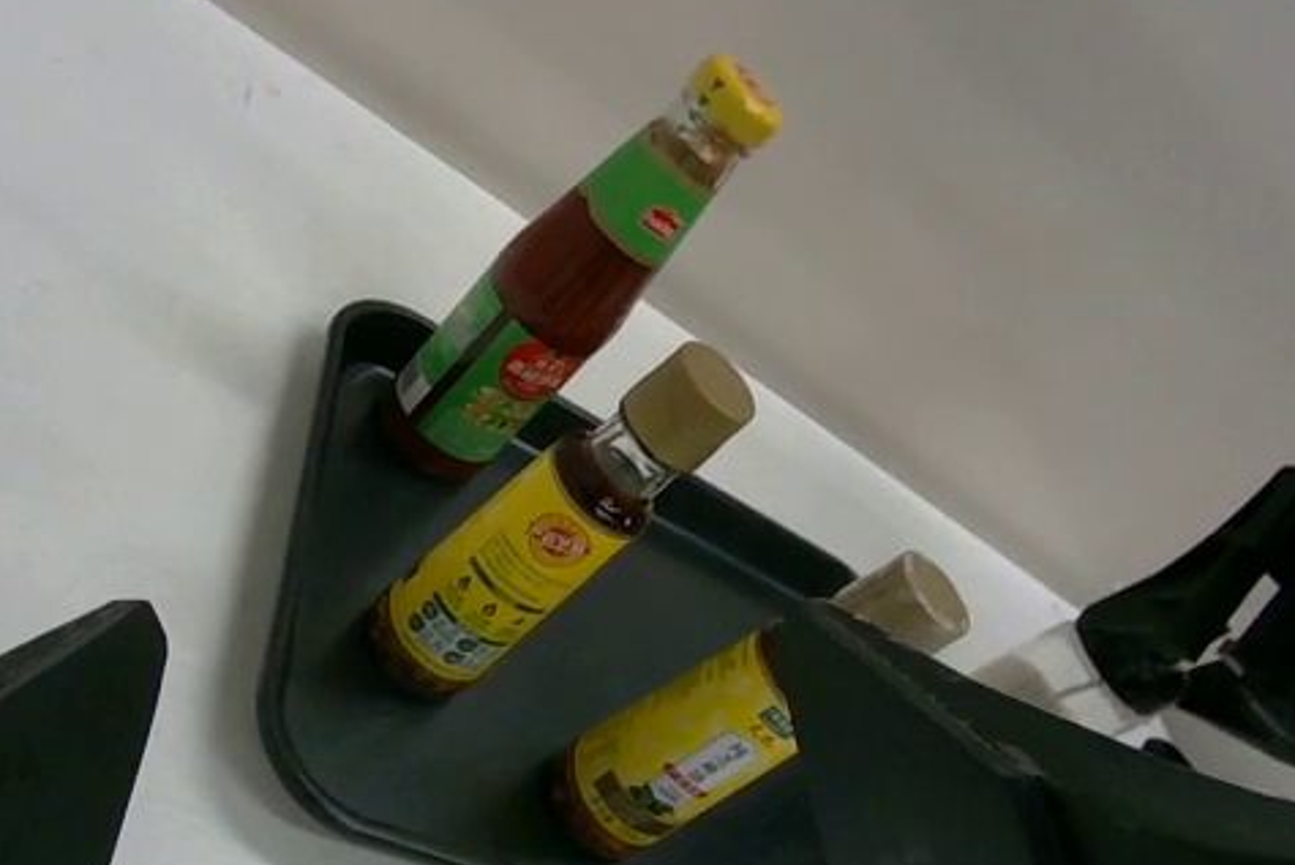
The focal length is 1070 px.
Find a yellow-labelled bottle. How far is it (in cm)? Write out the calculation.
Position in the image: (530, 547)
Opposite edges: (520, 475), (601, 567)
Apparent span = √((601 − 520)² + (567 − 475)²) = 123 px
Real span ≈ 3.6 cm
Distance = focal length × real span ÷ apparent span = 1070 × 3.6 ÷ 123 = 31.3 cm
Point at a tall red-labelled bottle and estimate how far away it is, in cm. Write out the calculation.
Position in the image: (571, 274)
Opposite edges: (404, 450), (759, 83)
Apparent span = √((759 − 404)² + (450 − 83)²) = 511 px
Real span ≈ 18.7 cm
Distance = focal length × real span ÷ apparent span = 1070 × 18.7 ÷ 511 = 39.2 cm
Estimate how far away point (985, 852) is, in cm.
8.8
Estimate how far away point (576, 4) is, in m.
0.577
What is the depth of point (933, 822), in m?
0.098
